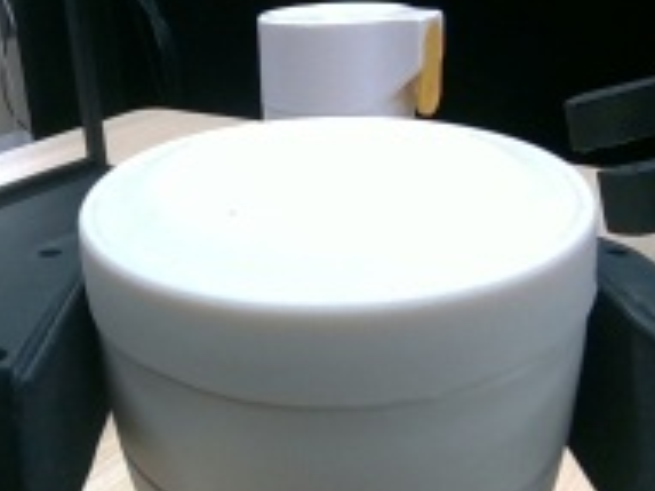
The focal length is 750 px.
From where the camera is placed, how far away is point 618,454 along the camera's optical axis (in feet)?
0.262

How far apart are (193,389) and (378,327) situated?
1.6cm

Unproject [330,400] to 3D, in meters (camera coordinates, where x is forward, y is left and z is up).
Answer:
(0.057, 0.000, -0.012)

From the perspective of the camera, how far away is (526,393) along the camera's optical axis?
0.213 ft

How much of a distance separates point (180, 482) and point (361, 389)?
21 mm

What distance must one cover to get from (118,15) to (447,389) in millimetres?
1418

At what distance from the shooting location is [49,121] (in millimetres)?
1525

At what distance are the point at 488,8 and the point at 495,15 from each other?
1.3 centimetres

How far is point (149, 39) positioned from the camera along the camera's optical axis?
1.341m

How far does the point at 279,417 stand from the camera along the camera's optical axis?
0.058 metres

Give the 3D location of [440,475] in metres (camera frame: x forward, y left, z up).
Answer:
(0.062, -0.009, -0.019)

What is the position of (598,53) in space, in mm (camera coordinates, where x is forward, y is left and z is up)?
(979, -345, 247)

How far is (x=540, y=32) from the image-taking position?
1004 millimetres

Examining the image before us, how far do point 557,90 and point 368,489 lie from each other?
1.036 metres

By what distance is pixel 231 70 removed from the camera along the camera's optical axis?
130.8 cm

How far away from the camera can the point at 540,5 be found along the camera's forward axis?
0.991 metres

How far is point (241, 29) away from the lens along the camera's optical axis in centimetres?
126.4
